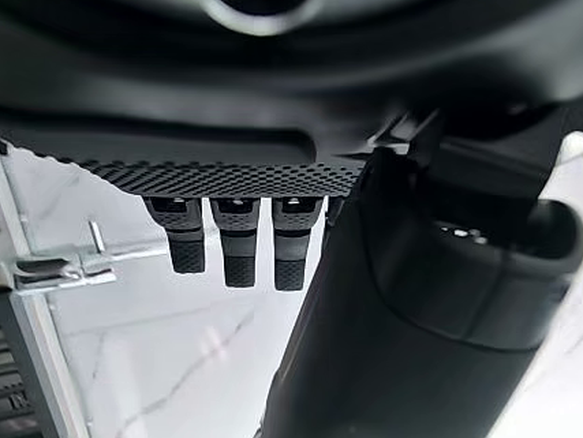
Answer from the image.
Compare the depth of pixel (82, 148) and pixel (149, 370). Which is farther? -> Ranking pixel (82, 148) and pixel (149, 370) by depth, the farther comes out as pixel (149, 370).
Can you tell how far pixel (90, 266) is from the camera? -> The estimated depth of pixel (90, 266) from the camera is 434 millimeters.
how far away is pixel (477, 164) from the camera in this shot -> The camera sees pixel (477, 164) at a depth of 57 millimeters.
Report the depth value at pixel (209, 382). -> Seen from the camera, pixel (209, 382) lies at a depth of 673 millimeters.
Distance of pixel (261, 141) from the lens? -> Looking through the camera, pixel (261, 141) is about 67 millimeters away.
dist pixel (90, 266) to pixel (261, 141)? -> The actual distance between pixel (90, 266) and pixel (261, 141) is close to 429 millimeters.
